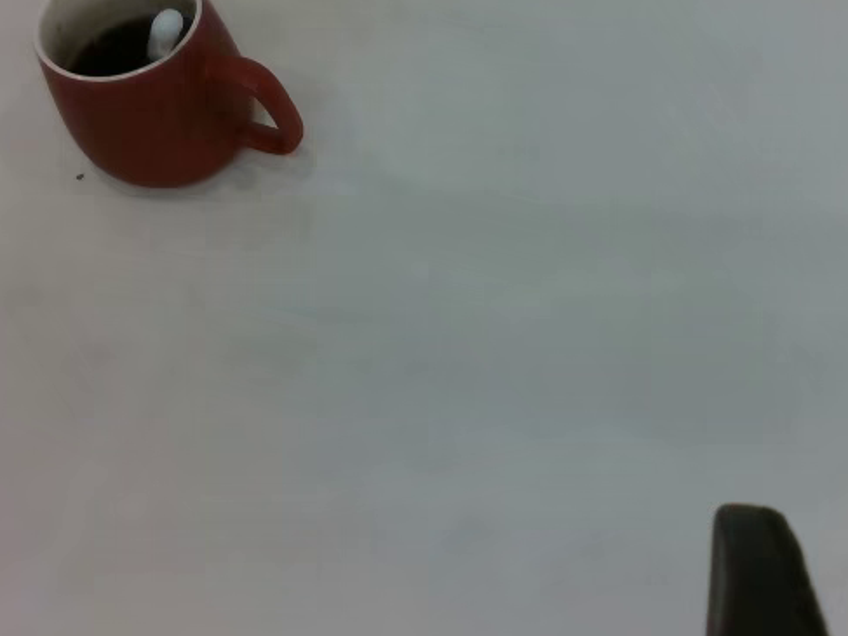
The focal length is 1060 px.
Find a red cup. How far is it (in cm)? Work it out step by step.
Position in the image: (166, 122)
Edge pixels: (71, 135), (229, 36)
Span in the image = sqrt((229 - 71)^2 + (135 - 36)^2) = 186 px
Physical span ≈ 9.7 cm
Depth = focal length * physical span / span in the image = 1060 * 9.7 / 186 = 55.3 cm
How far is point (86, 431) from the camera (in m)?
0.506
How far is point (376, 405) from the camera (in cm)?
51.0
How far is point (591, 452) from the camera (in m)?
0.496
